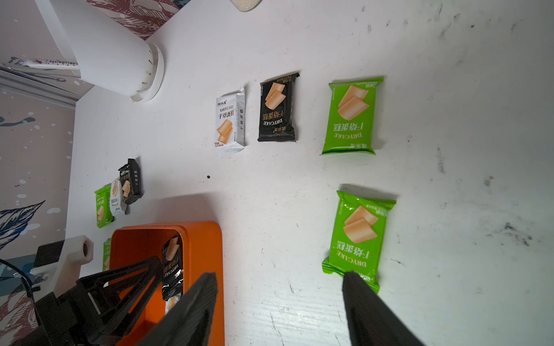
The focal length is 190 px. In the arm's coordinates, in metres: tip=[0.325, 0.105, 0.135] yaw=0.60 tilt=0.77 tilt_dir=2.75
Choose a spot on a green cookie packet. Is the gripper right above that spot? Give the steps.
Green cookie packet: at (358, 236)
Going straight down, the gripper lands at: (332, 243)
Error right in the image ≈ 0.024 m
Error up in the image ≈ 0.009 m
Image right, in the arm's axes = (cos(yaw), sin(yaw)) = (cos(0.60), sin(0.60)) = (0.825, 0.565)
Image up, in the arm's axes = (-sin(yaw), cos(yaw)) = (-0.565, 0.825)
Move = error right × image right + error up × image up = 0.024 × (0.825, 0.565) + 0.009 × (-0.565, 0.825) = (0.015, 0.021) m
Target = tip + move = (0.325, 0.105) + (0.015, 0.021) = (0.340, 0.126) m
Length of the move = √(0.015² + 0.021²) = 0.026 m
Lined up (within 0.02 m)? 0.026 ≥ 0.02, so no
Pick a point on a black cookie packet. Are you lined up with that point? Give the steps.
Black cookie packet: at (172, 266)
Going straight down, the gripper lands at: (332, 243)
Error right in the image ≈ -0.213 m
Error up in the image ≈ -0.044 m
Image right, in the arm's axes = (cos(yaw), sin(yaw)) = (cos(0.60), sin(0.60)) = (0.825, 0.565)
Image up, in the arm's axes = (-sin(yaw), cos(yaw)) = (-0.565, 0.825)
Move = error right × image right + error up × image up = -0.213 × (0.825, 0.565) + (-0.044) × (-0.565, 0.825) = (-0.151, -0.157) m
Target = tip + move = (0.325, 0.105) + (-0.151, -0.157) = (0.174, -0.052) m
Length of the move = √((-0.151)² + (-0.157)²) = 0.218 m
Lined up (within 0.02 m)? 0.218 ≥ 0.02, so no
